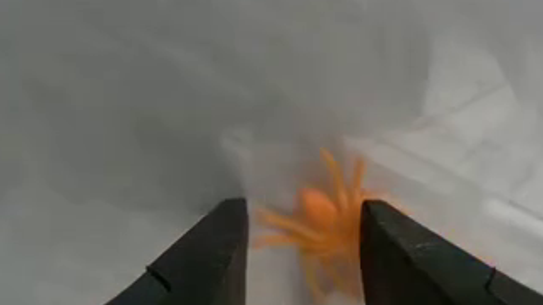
Straight-line range from the fingertips to the orange spider at (320,231): 0.003 m.
